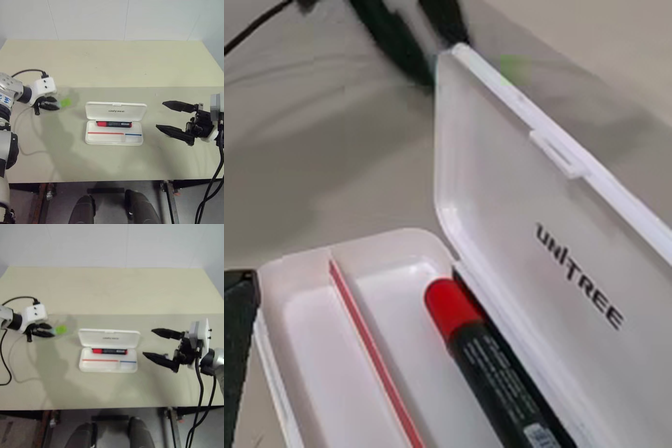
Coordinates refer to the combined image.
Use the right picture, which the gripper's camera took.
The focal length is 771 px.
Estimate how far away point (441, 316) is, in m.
0.295
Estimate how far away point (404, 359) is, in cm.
30.2
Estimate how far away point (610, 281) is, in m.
0.235
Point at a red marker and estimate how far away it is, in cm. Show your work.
Pixel: (519, 413)
Edge pixels: (495, 428), (542, 397)
Apparent size = √((542 − 495)² + (428 − 397)²) = 56 px
True size ≈ 2.0 cm
Distance from the camera = focal length × true size / apparent size = 771 × 2.0 / 56 = 27.5 cm
